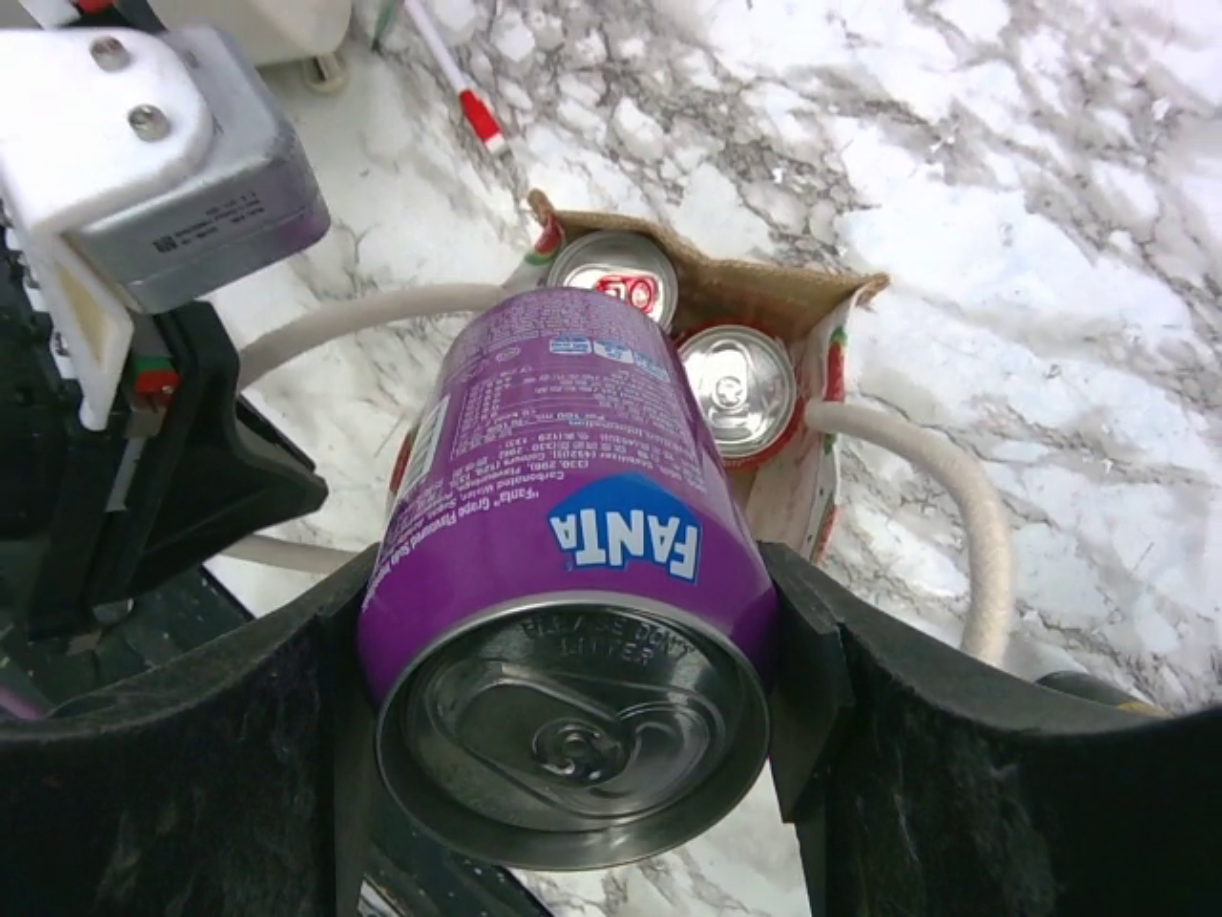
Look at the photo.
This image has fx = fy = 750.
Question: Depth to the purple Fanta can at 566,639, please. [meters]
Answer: 0.096 meters, roughly.

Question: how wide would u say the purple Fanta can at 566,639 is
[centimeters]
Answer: It measures about 6.1 centimeters.

